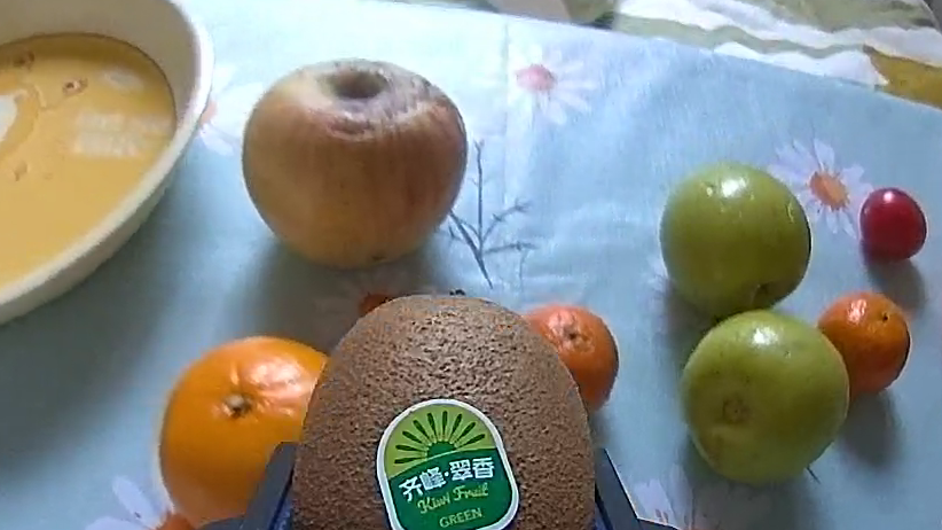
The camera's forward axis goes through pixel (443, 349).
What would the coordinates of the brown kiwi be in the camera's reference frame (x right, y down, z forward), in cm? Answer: (0.0, 2.7, 9.1)
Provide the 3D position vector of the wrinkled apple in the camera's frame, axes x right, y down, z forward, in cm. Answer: (-2.5, -3.4, 19.8)
